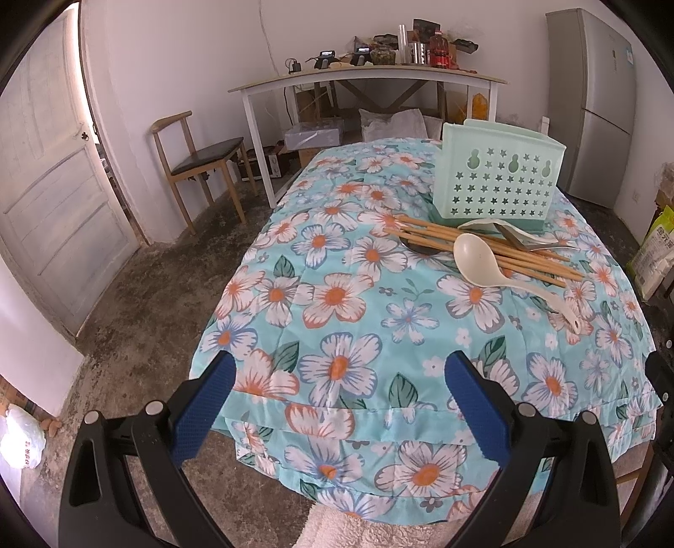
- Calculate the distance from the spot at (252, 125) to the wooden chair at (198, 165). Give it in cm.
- 32.1 cm
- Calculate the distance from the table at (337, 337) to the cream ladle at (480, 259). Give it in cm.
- 17.4 cm
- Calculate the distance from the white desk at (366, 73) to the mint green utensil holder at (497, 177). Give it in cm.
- 84.8 cm
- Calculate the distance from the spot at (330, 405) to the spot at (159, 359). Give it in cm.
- 89.1 cm
